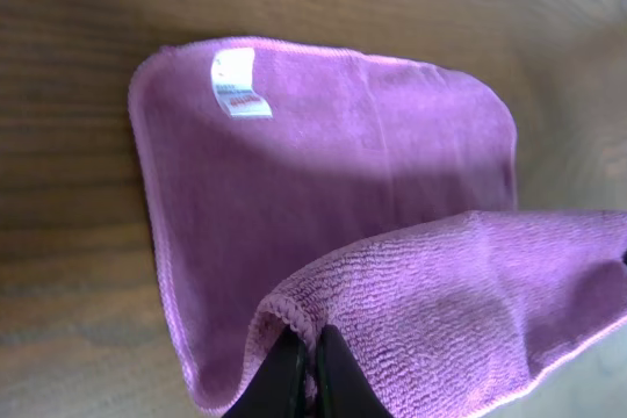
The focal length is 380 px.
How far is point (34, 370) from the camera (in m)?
0.125
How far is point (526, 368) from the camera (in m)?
0.173
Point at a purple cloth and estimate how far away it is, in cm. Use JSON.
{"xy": [466, 297], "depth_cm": 16.7}
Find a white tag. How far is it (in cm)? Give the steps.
Location: (242, 103)
Endpoints: (227, 50), (247, 117)
Size in the image = √((247 − 227)² + (117 − 50)²) = 70 px
Real size ≈ 3.1 cm
Depth = focal length × real size / size in the image = 380 × 3.1 / 70 = 16.8 cm
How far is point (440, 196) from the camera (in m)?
0.258
